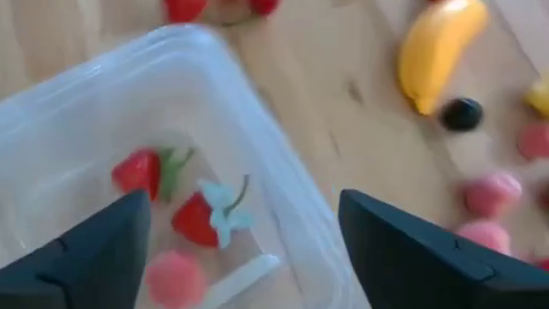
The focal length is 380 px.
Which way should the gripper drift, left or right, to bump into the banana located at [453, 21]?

right

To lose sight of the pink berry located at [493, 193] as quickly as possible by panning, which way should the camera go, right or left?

left

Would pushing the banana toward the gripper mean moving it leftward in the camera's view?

yes

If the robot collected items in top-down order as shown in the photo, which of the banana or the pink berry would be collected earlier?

the banana

